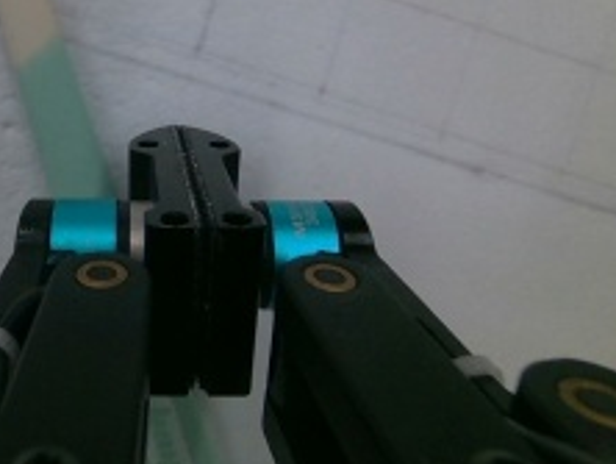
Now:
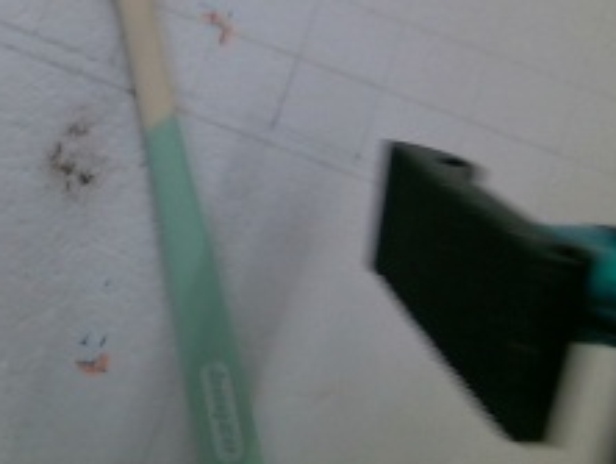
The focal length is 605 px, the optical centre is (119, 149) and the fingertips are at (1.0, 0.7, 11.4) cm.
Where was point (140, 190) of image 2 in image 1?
[7, 162]
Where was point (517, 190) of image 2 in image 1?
[542, 123]
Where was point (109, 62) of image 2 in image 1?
out of view
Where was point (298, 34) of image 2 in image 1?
out of view
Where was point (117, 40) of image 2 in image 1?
out of view
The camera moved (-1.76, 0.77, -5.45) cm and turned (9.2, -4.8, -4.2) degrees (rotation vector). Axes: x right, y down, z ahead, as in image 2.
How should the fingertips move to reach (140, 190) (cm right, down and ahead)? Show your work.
Same point in image 1: (7, 162)
Lens distortion: small
Without the rotation = (7, 162) rotated by (-9.2, 4.8, 4.2) degrees = (53, 253)
Disparity in x = 53 - 140 = -87 px
Pixels from centre = 53 - 119 = -66 px
Depth = (focal length * move right - pixels from centre * move ahead) / disparity = (605 * (-1.76) - (-66) * (-5.45)) / (-87) = (-1064.8 - 359.7) / (-87) = -1424.5 / (-87) = 16.4 cm
Right of the camera = (x - centre x) * depth / focal length = (140 - 119) * 16.4 / 605 = 0.6 cm
Down from the camera = (y - centre y) * depth / focal length = (190 - 149) * 16.4 / 605 = 1.1 cm
Offset = (right, down, depth) - fingertips = (0.6, 1.1, 16.4) - (1.0, 0.7, 11.4) = (-0.4, 0.4, 5.0) cm
Between the fingers? no
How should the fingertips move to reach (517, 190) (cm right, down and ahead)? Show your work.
Same point in image 1: (542, 123)
Lens distortion: small
Without the rotation = (542, 123) rotated by (-9.2, 4.8, 4.2) degrees = (625, 258)
Disparity in x = 625 - 517 = 108 px
Pixels from centre = 625 - 119 = 506 px
Depth = (focal length * move right - pixels from centre * move ahead) / disparity = (605 * (-1.76) - 506 * (-5.45)) / 108 = (-1064.8 - (-2757.7)) / 108 = 1692.9 / 108 = 15.7 cm
Right of the camera = (x - centre x) * depth / focal length = (517 - 119) * 15.7 / 605 = 10.3 cm
Down from the camera = (y - centre y) * depth / focal length = (190 - 149) * 15.7 / 605 = 1.1 cm
Offset = (right, down, depth) - fingertips = (10.3, 1.1, 15.7) - (1.0, 0.7, 11.4) = (9.3, 0.4, 4.3) cm
Between the fingers? no
